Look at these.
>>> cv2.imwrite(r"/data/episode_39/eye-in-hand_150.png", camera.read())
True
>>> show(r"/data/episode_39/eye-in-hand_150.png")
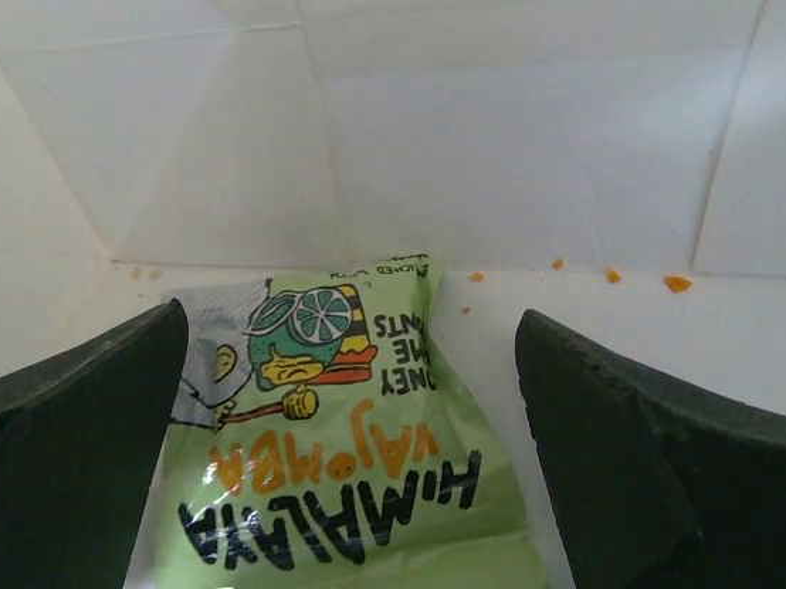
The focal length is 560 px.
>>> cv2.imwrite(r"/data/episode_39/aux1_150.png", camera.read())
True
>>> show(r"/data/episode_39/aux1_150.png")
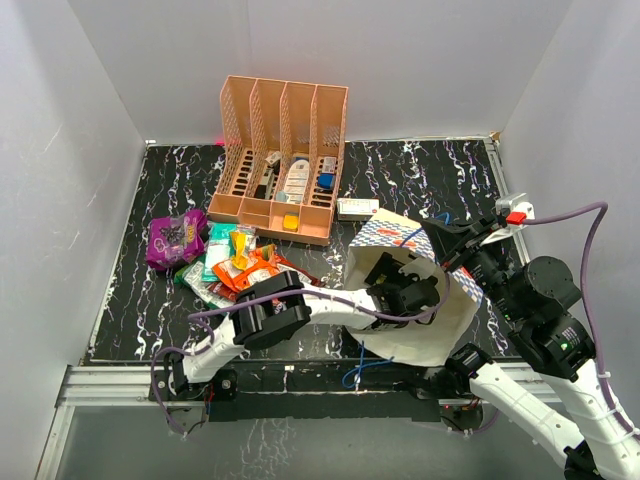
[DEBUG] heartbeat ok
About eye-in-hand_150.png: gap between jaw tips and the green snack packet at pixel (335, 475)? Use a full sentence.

Measured from the fingertips, the green snack packet at pixel (335, 475) is 1.5 inches away.

